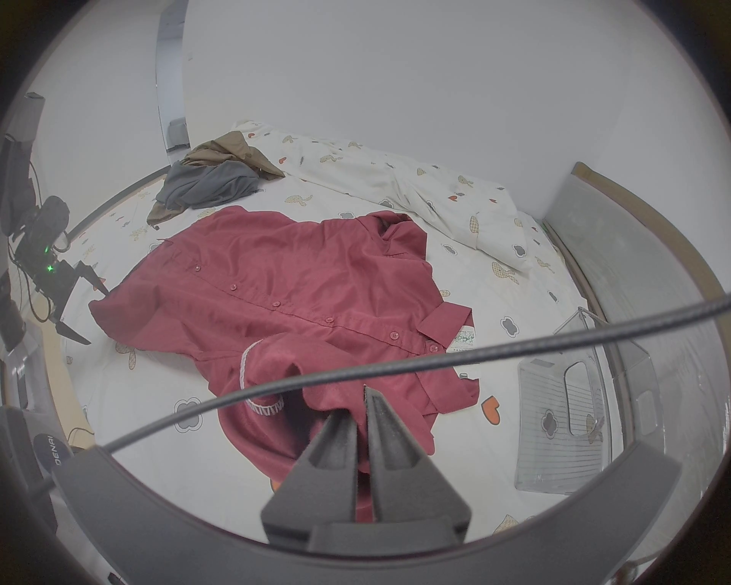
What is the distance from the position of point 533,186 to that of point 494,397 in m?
1.15

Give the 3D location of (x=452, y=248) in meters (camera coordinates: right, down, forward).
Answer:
(0.229, -0.117, 0.481)

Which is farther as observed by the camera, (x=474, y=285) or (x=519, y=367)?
(x=474, y=285)

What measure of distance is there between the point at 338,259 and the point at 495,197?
2.493 ft

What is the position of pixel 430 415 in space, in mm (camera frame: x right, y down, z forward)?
(81, 151, 213)

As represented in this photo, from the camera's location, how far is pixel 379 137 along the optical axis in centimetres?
86.5

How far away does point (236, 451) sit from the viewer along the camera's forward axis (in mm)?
163

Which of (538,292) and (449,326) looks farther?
(538,292)

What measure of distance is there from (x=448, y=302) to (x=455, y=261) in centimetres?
16.6

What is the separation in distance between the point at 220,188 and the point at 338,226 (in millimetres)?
407

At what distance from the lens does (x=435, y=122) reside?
0.73 m

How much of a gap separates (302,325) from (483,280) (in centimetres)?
39.8

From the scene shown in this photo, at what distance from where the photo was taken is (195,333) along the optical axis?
0.753ft

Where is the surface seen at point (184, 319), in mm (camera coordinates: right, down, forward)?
(-277, 41, 237)

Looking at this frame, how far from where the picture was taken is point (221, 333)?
0.778 feet

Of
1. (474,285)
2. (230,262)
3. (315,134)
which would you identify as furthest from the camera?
(315,134)

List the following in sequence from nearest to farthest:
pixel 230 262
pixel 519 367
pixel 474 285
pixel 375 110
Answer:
pixel 519 367, pixel 230 262, pixel 474 285, pixel 375 110

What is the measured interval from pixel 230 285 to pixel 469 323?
41.3 cm

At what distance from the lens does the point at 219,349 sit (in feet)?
0.73

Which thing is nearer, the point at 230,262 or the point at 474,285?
the point at 230,262

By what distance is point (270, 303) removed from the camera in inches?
11.48

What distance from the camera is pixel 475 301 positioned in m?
0.37

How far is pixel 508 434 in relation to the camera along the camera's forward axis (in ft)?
0.67
